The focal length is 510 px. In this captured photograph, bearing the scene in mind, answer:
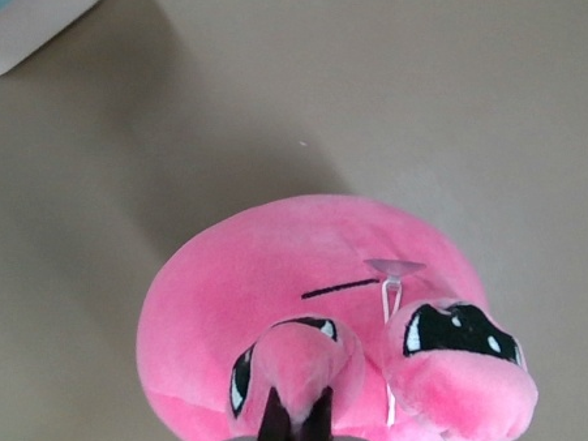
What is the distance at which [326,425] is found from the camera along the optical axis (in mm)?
133

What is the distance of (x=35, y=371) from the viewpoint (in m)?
0.56

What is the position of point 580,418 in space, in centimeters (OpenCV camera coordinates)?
(30.6, 21.1, 50.7)

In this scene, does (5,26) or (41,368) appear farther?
(41,368)

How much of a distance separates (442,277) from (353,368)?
9.0 centimetres

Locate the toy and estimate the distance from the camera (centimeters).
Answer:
(305,294), 28.1 centimeters

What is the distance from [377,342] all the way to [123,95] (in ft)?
1.26

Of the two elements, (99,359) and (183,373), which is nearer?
(183,373)

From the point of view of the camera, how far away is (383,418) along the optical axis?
0.24 m

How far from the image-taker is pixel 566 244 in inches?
19.38

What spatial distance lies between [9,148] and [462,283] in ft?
1.55

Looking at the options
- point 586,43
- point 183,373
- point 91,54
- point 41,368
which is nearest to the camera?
point 183,373

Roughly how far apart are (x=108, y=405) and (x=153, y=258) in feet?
0.55

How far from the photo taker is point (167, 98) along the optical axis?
0.52 metres

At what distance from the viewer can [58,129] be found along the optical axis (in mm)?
529

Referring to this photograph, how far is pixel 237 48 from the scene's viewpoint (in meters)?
0.51

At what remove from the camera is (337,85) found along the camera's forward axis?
500 millimetres

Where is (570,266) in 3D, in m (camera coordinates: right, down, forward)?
(0.284, 0.047, 0.494)
